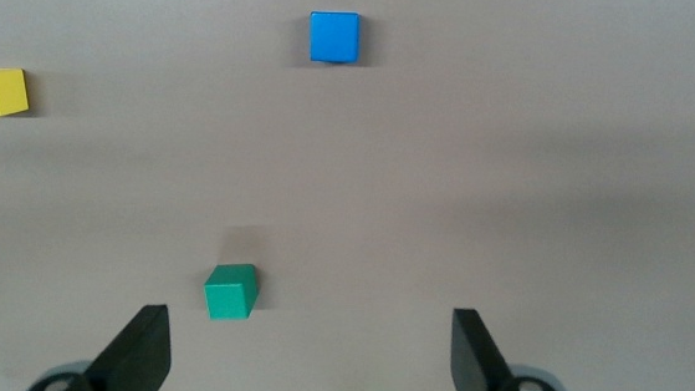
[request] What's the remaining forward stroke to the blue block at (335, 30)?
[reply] Only counting the approach direction, the blue block at (335, 30) is forward of the fingertip plane by 0.351 metres.
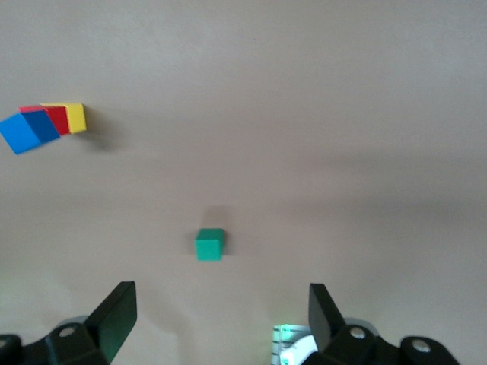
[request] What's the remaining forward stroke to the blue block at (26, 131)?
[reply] Only counting the approach direction, the blue block at (26, 131) is forward of the fingertip plane by 0.288 metres.
